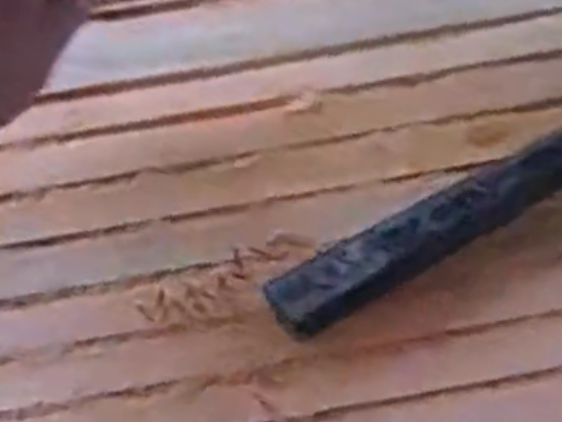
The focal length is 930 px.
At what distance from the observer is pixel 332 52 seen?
57.0 cm

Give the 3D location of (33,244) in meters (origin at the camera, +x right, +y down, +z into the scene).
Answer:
(-0.139, 0.019, 0.531)

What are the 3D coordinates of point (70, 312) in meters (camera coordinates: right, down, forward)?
(-0.115, 0.056, 0.513)

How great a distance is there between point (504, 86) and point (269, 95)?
141 millimetres

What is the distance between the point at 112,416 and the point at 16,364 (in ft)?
0.198

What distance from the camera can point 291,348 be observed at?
0.494 meters

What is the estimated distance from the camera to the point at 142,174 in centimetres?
55.0

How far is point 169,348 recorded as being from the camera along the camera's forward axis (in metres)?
0.503

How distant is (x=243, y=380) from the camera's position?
1.623ft

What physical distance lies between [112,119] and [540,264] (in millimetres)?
260

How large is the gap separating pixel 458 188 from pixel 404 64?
0.331 feet

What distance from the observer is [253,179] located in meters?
0.547

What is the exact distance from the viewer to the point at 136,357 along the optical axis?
503 millimetres

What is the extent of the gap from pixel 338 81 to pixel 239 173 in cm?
8.3

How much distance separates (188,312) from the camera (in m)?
0.508

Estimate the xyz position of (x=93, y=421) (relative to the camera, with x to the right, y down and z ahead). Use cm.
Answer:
(-9.9, 11.1, 49.1)

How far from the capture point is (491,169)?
1.665 feet

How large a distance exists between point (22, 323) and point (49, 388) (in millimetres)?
40
